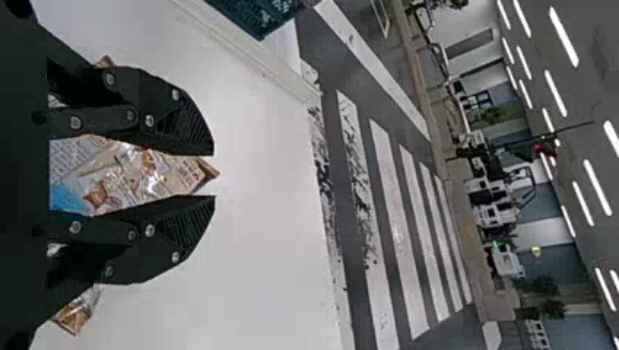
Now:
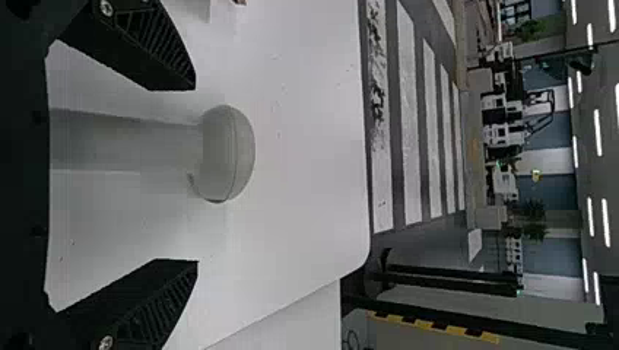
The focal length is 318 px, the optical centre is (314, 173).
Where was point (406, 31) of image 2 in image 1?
[383, 144]
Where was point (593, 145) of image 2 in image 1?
[582, 215]
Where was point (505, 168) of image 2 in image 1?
[504, 248]
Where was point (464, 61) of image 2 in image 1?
[442, 155]
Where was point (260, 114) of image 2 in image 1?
out of view
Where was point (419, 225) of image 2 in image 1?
[427, 334]
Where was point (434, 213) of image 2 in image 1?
[441, 316]
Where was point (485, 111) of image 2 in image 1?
[471, 194]
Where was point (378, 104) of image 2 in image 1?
[365, 219]
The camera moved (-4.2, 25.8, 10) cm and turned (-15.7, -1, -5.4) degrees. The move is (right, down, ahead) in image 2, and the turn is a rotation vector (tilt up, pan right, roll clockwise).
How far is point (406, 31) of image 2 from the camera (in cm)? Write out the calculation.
Same point in image 1: (383, 144)
Lens distortion: small
Without the rotation = (383, 144) rotated by (15.7, 1, 5.4) degrees = (400, 59)
Shift in y = 59 - 31 = 28 px
Pixels from centre = 59 - 173 = -114 px
Depth = (focal length · move down - pixels from centre · move ahead) / shift = (318 · 25.8 - (-114) · 10) / 28 = (8204.4 - (-1140)) / 28 = 9344.4 / 28 = 333.7 cm
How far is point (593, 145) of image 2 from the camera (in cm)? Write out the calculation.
Same point in image 1: (582, 215)
Lens distortion: small
Without the rotation = (582, 215) rotated by (15.7, 1, 5.4) degrees = (588, 153)
Shift in y = 153 - 145 = 8 px, too small to triangulate
Depth ≈ 899.2 cm
